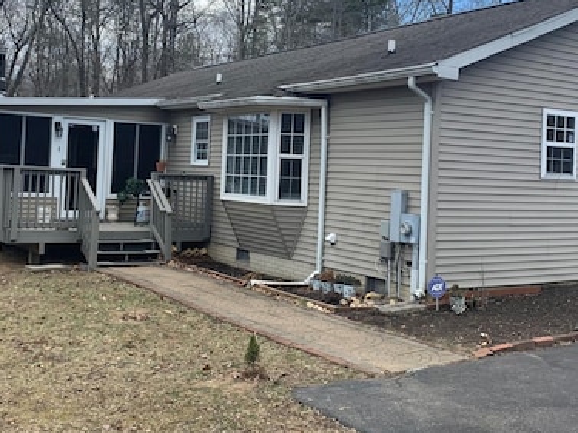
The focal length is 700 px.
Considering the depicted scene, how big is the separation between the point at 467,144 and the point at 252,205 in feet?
12.8

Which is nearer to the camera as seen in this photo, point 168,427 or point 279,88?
point 168,427

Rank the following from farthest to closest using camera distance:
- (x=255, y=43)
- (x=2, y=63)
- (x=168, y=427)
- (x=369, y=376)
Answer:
(x=255, y=43)
(x=2, y=63)
(x=369, y=376)
(x=168, y=427)

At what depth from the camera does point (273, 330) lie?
7.61 meters

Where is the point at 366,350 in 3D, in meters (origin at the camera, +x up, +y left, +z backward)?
(-1.29, -0.75, -6.83)

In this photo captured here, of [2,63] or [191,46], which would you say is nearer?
[2,63]

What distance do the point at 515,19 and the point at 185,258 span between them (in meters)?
6.96

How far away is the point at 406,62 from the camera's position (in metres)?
9.03

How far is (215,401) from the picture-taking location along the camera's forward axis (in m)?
5.25

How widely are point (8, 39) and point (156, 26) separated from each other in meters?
8.14

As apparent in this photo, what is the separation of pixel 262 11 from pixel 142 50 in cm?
529

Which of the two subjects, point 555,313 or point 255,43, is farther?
point 255,43

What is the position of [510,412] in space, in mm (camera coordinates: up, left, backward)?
(-1416, -1613, -5119)

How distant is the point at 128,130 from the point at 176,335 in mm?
7384

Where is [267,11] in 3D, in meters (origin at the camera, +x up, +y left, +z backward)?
(8.47, 0.89, -28.32)

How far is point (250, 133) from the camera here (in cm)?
1149

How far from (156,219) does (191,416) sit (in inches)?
306

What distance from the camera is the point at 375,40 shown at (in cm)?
1277

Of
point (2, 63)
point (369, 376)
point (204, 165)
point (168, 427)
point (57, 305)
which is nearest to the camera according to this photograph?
point (168, 427)

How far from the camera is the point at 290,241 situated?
10856mm

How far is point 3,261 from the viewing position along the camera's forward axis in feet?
41.3

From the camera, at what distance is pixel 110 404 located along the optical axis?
5.17 metres

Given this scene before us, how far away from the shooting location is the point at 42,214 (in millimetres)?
11584
